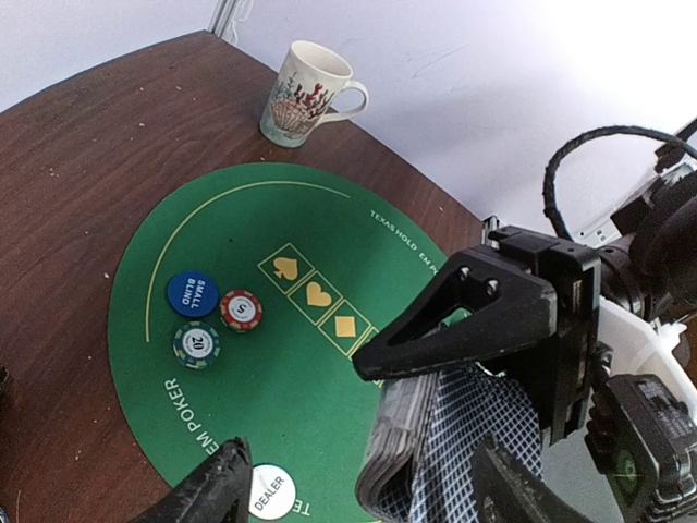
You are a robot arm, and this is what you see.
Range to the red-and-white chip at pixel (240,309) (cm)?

Approx. 32.8 centimetres.

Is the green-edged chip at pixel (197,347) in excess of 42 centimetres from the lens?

No.

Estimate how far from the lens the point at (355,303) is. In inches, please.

Approx. 16.5 inches.

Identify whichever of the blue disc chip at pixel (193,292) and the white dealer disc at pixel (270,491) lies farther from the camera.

The blue disc chip.

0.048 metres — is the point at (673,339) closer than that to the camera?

No.

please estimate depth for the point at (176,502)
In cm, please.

Approx. 5.8 centimetres.

